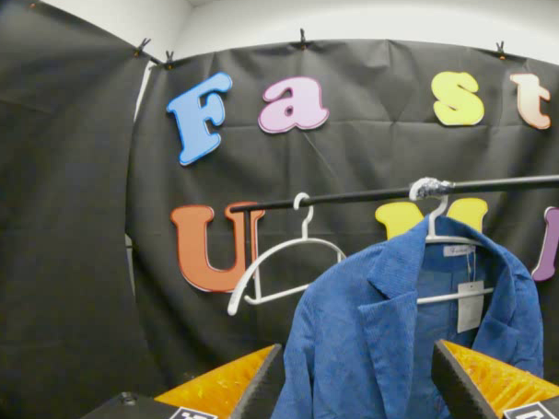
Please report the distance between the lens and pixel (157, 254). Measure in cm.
Around 85.2 centimeters
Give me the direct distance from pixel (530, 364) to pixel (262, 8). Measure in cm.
Around 234.4 centimeters
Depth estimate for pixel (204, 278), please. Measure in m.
Around 0.813 meters
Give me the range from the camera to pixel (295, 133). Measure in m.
Around 0.829 meters
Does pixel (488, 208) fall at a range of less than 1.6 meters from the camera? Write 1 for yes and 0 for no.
1
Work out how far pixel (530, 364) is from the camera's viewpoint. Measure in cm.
Around 24.6 centimeters
